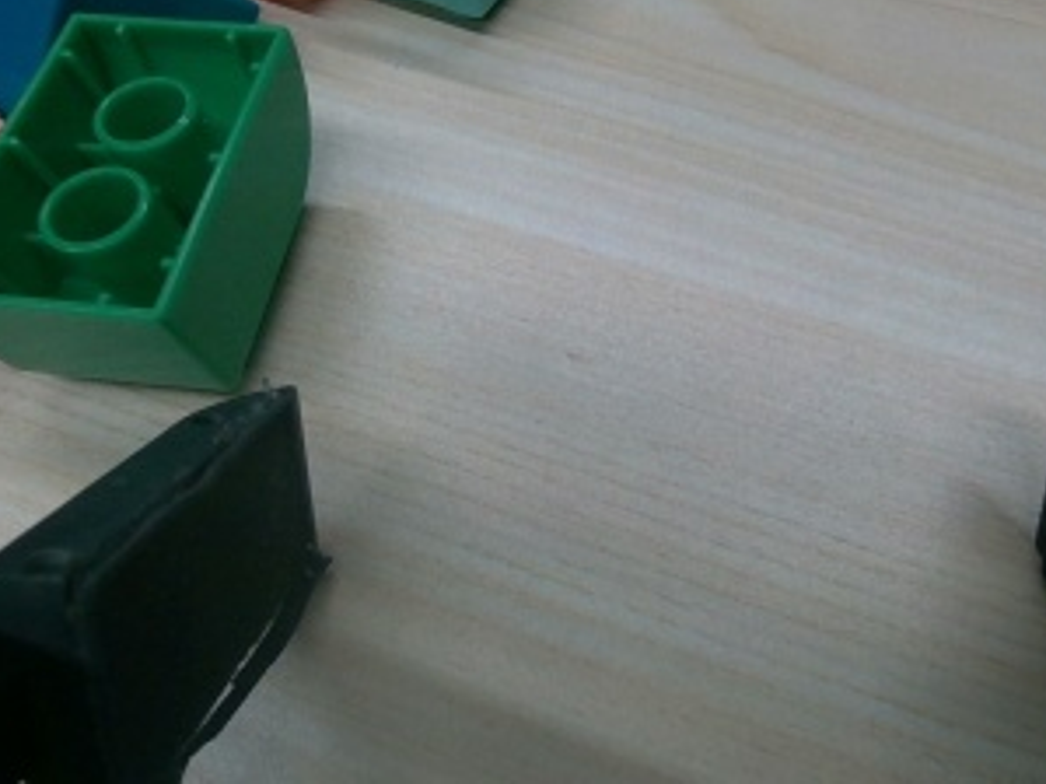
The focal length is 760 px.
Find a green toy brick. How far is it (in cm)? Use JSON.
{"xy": [99, 264], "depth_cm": 9.3}
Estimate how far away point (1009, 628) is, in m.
0.093
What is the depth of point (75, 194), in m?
0.097
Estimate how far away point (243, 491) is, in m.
0.069
